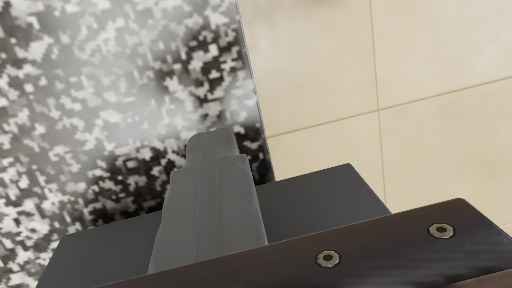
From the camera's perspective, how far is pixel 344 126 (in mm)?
1224

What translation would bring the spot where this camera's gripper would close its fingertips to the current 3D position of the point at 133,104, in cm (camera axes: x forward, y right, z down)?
(2.2, -4.7, -2.6)

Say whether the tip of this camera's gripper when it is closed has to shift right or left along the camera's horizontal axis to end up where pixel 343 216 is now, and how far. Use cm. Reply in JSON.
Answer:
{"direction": "right", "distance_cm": 5.8}

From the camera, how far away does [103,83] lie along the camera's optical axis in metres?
0.20

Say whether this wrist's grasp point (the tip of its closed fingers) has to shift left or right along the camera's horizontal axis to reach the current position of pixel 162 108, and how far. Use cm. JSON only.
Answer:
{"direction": "left", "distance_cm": 3.2}

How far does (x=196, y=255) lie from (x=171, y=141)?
0.429 feet

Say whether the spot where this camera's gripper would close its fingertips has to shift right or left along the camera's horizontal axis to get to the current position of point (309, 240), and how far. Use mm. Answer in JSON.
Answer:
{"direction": "right", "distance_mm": 30}

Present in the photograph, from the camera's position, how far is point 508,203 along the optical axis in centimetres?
144.8

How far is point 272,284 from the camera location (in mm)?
65

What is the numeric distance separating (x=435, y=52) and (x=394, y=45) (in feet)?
0.45

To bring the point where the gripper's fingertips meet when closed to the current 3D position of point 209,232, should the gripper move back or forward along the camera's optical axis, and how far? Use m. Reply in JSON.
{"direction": "back", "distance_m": 0.082}

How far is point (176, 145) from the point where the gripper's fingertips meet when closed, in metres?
0.04

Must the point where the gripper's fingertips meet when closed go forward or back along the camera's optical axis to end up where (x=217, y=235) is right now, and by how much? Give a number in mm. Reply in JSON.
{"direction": "back", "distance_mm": 85}

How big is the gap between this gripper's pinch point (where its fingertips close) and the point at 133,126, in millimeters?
57

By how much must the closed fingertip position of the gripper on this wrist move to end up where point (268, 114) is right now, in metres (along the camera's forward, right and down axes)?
(0.987, 0.058, -0.095)

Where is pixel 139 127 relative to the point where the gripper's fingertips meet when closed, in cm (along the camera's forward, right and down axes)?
(2.8, -4.5, -1.4)

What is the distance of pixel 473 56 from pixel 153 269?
133.8 centimetres

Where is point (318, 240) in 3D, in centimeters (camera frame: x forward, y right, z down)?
(7.3, 1.2, 1.8)

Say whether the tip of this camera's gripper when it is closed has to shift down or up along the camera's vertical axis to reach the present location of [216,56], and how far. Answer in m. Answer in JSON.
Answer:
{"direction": "up", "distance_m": 0.051}

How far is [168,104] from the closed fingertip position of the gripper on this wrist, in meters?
0.05
